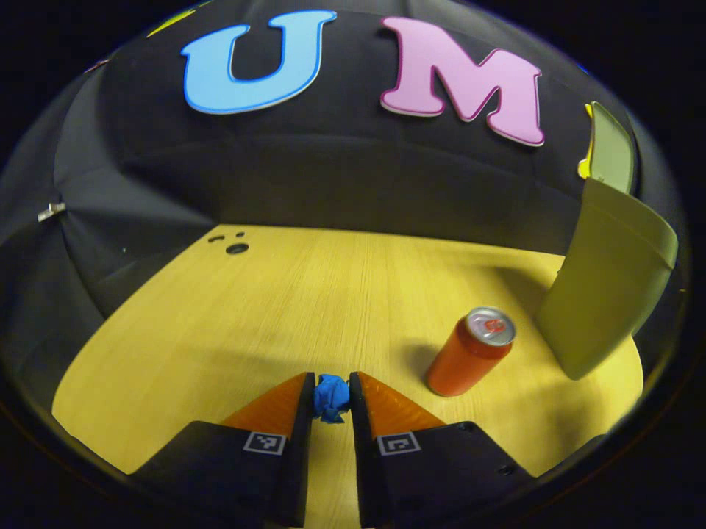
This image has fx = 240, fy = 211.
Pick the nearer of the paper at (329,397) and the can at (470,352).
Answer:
paper
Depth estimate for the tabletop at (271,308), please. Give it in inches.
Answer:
12.7
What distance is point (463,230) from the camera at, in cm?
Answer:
50.1
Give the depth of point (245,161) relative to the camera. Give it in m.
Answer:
0.400
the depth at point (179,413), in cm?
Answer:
15.2
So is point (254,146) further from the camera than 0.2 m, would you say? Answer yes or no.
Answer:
yes
